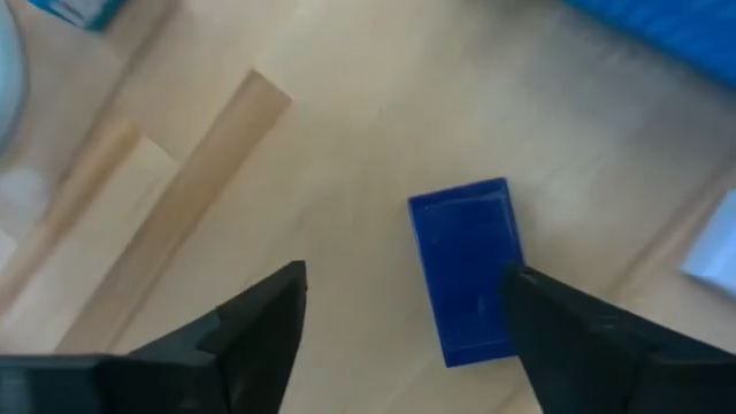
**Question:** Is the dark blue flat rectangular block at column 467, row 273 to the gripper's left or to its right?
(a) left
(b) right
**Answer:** b

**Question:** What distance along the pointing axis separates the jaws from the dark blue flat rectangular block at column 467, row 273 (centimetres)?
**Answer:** 2.4 cm

